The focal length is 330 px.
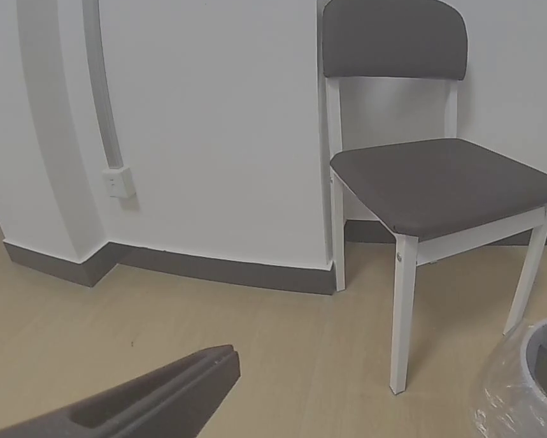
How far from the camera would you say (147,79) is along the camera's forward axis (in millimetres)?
830

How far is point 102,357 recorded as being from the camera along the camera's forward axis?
0.855m

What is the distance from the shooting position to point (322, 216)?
2.750ft

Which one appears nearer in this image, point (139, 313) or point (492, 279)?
point (492, 279)

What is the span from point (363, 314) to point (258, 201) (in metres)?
0.410

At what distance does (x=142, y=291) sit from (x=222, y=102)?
2.146ft

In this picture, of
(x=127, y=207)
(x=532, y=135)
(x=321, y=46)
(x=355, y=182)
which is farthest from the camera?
(x=127, y=207)

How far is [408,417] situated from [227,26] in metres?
0.923

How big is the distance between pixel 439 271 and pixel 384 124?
50.0 centimetres

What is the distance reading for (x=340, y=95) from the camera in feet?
2.307

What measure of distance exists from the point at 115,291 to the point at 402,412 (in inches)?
36.50

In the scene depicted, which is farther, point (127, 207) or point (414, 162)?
point (127, 207)

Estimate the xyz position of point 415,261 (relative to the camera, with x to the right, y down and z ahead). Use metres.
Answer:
(0.212, 0.069, 0.471)

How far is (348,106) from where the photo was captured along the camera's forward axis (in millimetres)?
945

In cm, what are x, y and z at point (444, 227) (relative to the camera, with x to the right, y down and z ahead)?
(23.6, 1.6, 42.1)

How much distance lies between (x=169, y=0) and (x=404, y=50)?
1.891ft

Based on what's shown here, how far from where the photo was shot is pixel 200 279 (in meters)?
1.097

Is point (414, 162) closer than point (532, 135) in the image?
Yes

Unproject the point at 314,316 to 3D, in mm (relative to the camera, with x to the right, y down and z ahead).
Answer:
(103, 265, 889)

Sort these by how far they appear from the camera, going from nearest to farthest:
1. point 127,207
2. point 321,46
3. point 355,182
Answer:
point 355,182
point 321,46
point 127,207

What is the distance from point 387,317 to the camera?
83.4cm

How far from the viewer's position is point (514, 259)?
907mm

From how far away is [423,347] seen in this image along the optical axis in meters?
0.722
